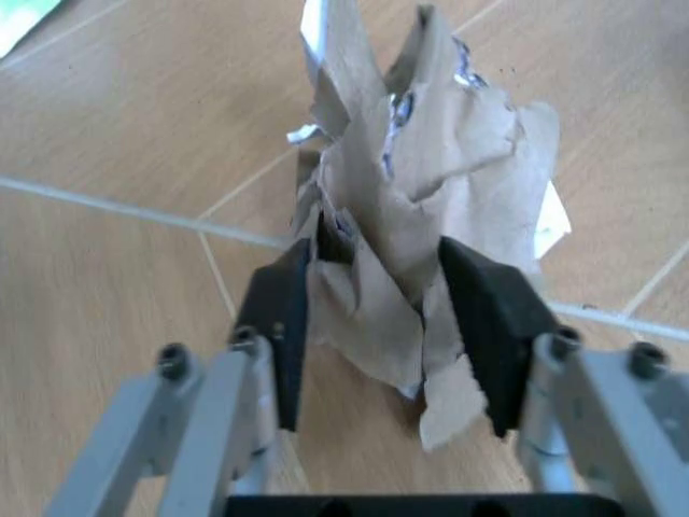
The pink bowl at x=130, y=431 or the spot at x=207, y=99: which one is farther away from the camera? can't see any pink bowl
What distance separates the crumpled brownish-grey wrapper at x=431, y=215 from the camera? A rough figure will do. 133 mm
